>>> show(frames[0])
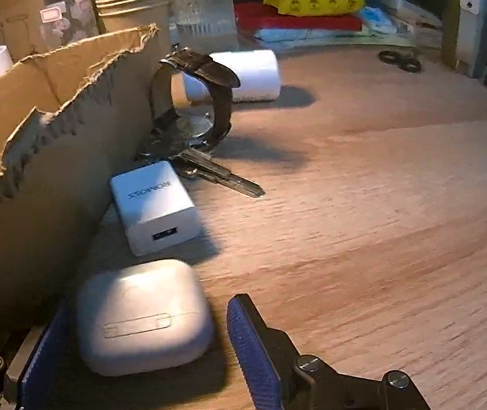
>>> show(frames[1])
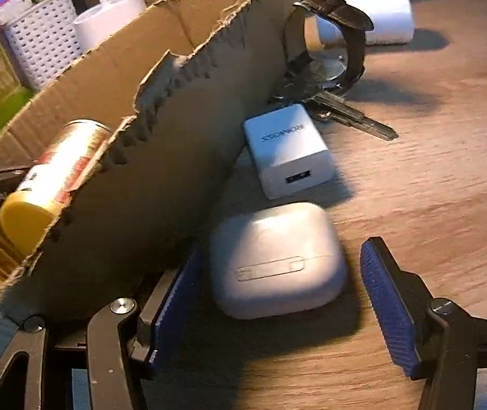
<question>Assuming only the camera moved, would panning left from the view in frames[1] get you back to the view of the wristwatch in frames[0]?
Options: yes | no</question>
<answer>no</answer>
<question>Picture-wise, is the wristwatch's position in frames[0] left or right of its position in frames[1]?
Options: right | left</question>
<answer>left</answer>
